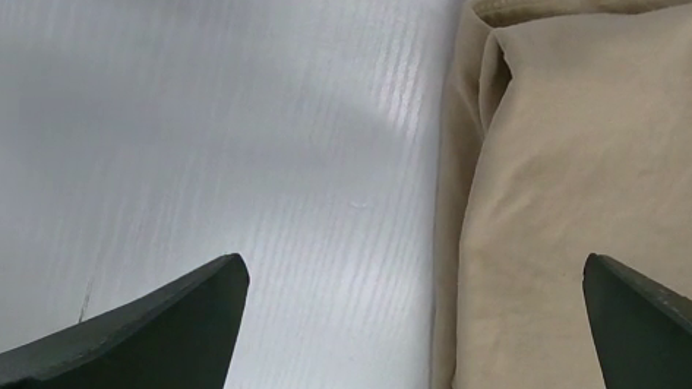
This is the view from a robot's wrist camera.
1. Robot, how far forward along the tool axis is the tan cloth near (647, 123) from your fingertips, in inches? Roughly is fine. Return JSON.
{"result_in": 4}
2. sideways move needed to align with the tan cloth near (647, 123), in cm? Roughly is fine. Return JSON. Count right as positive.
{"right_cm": 11}
